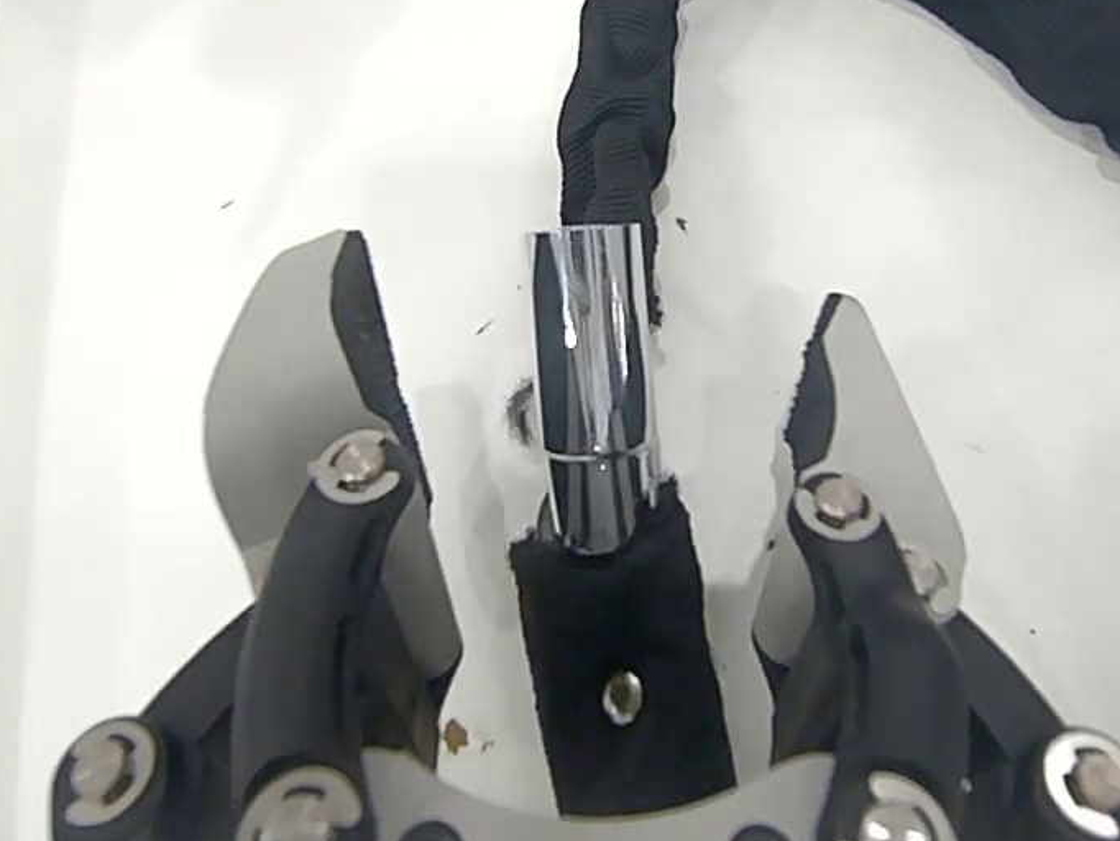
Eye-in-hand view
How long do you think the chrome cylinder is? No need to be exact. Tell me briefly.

About 5 cm, I think.

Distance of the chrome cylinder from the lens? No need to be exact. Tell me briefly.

Roughly 12 cm from the viewpoint.

